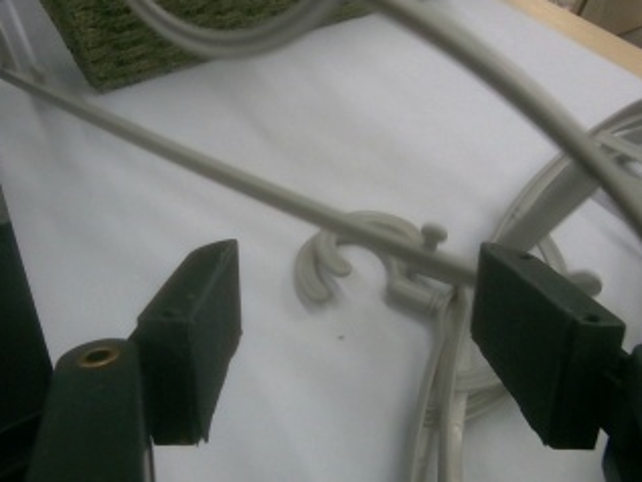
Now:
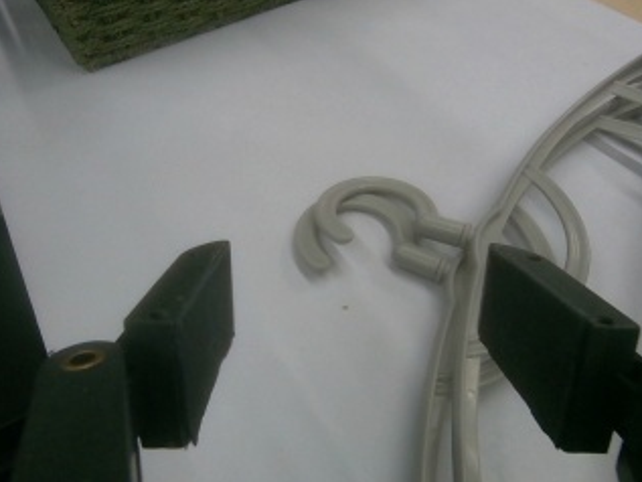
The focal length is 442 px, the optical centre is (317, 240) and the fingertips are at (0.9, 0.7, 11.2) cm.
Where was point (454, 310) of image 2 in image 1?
[444, 344]
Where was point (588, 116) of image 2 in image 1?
[575, 162]
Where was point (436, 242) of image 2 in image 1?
[429, 278]
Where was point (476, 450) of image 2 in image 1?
[460, 479]
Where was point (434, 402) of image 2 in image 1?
[422, 432]
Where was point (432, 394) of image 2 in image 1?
[421, 424]
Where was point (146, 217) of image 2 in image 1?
[152, 237]
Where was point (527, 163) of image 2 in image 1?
[517, 205]
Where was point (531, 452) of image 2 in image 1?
out of view
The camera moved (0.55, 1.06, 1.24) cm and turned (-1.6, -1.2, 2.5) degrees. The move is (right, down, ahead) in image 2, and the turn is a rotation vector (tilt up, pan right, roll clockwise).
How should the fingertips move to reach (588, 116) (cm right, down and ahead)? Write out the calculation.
Same point in image 1: (575, 162)
Lens distortion: small
Corrected for the turn = (575, 162) rotated by (1.6, 1.2, -2.5) degrees = (585, 137)
Shift in y = 137 − 116 = 21 px
Pixels from centre = 137 − 240 = -103 px
Depth = (focal length × move down − pixels from centre × move ahead) / shift = (442 × 1.06 − (-103) × 1.24) / 21 = (468.52 − (-127.72)) / 21 = 596.24 / 21 = 28.4 cm
Right of the camera ≈ 17.6 cm
Down from the camera ≈ -8.1 cm
Offset = (right, down, depth) − fingertips = (17.6, -8.1, 28.4) − (0.9, 0.7, 11.2) = (16.7, -8.8, 17.2) cm
Would closing now pinch that exact spot? no
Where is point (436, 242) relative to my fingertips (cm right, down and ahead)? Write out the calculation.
Same point in image 1: (429, 278)
Lens distortion: small
Corrected for the turn = (429, 278) rotated by (1.6, 1.2, -2.5) degrees = (440, 261)
Shift in y = 261 − 242 = 19 px
Pixels from centre = 261 − 240 = 21 px
Depth = (focal length × move down − pixels from centre × move ahead) / shift = (442 × 1.06 − 21 × 1.24) / 19 = (468.52 − 26.04) / 19 = 442.48 / 19 = 23.3 cm
Right of the camera = (x − centre x) × depth / focal length = (436 − 317) × 23.3 / 442 = 6.3 cm
Down from the camera = (y − centre y) × depth / focal length = (242 − 240) × 23.3 / 442 = 0.1 cm
Offset = (right, down, depth) − fingertips = (6.3, 0.1, 23.3) − (0.9, 0.7, 11.2) = (5.4, -0.6, 12.1) cm
Would closing now pinch that exact spot? no
